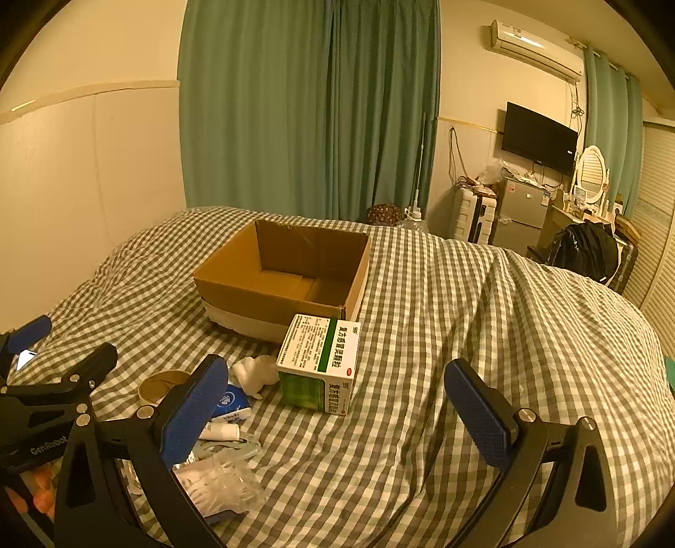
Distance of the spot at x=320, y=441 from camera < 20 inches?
yep
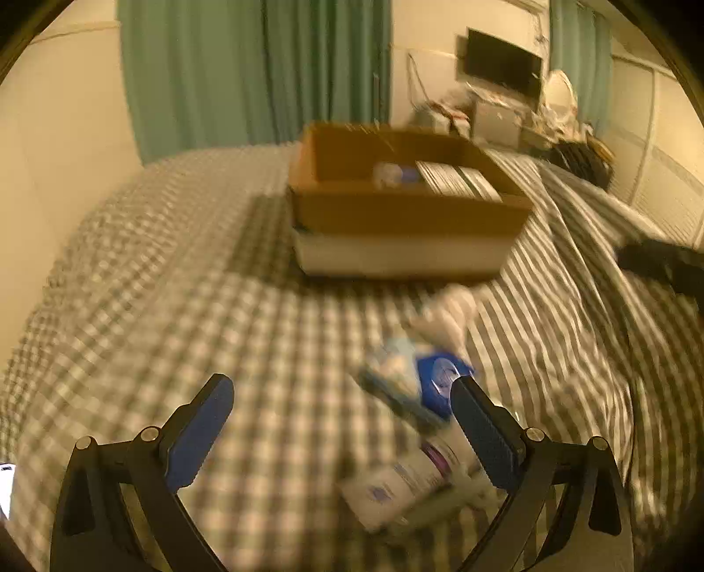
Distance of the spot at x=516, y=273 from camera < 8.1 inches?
nope
